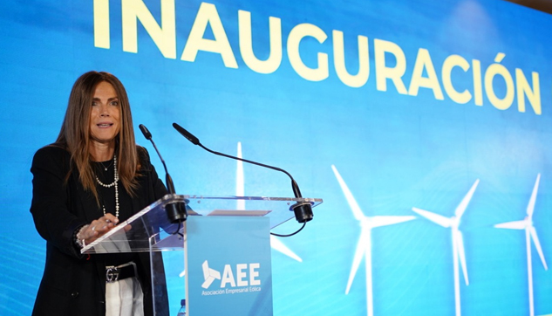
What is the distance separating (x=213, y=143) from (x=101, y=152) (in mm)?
1608

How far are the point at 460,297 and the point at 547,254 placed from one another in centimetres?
115

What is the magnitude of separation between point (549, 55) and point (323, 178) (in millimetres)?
2845

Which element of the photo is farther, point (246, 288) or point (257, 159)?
point (257, 159)

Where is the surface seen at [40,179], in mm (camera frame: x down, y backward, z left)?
(61, -1870, 667)

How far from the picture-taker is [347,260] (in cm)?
402

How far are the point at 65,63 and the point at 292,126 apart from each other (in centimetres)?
136

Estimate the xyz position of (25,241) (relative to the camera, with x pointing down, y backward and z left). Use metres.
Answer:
(0.38, -3.00, 1.14)

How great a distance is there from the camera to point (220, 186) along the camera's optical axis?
3.62 m

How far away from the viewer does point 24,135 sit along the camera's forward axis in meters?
3.06

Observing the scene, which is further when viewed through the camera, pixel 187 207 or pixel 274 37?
pixel 274 37

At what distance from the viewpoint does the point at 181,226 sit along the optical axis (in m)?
1.55

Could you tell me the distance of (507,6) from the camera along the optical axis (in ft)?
17.7

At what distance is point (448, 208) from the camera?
15.1 feet

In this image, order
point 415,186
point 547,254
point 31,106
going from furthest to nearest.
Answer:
1. point 547,254
2. point 415,186
3. point 31,106

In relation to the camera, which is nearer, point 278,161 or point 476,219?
point 278,161

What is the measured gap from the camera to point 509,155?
16.8 ft

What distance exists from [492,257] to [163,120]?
273 cm

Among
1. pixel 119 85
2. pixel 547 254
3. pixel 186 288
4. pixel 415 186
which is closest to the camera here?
pixel 186 288

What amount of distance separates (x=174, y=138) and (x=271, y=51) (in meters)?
0.86

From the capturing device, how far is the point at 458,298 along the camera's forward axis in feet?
14.9

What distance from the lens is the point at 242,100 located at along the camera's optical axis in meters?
3.76

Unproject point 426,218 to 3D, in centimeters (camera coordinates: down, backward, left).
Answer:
(41, -447, -102)
